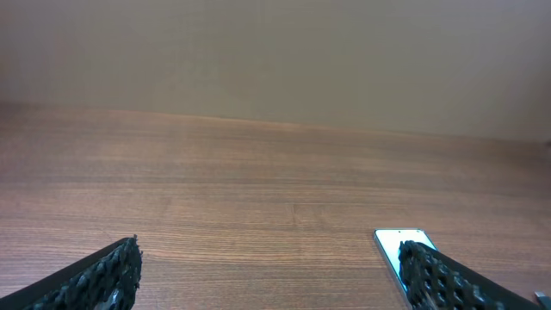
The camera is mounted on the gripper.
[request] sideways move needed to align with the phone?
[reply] 141 mm right
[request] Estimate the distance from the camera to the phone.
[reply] 346 mm
